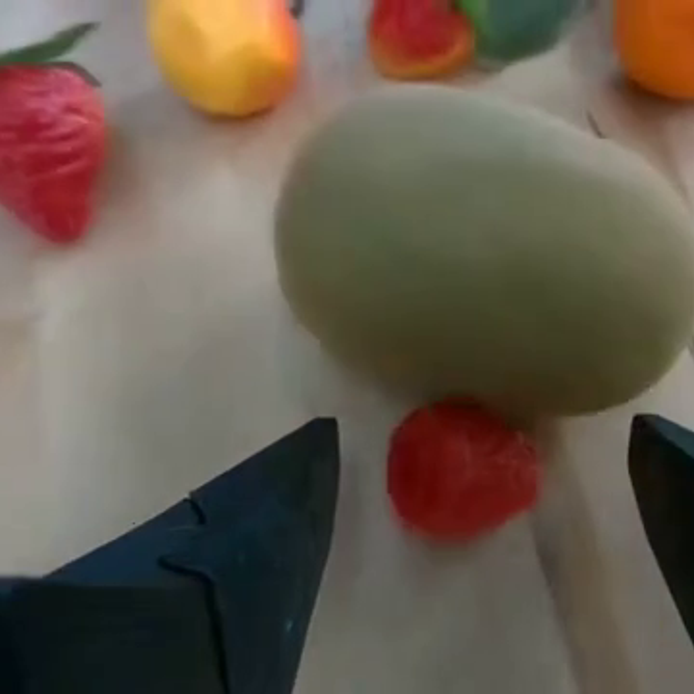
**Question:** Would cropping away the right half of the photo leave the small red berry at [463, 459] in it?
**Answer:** no

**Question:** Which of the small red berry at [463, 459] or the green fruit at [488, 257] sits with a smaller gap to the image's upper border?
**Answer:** the green fruit

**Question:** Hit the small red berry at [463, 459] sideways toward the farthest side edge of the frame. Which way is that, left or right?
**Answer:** left

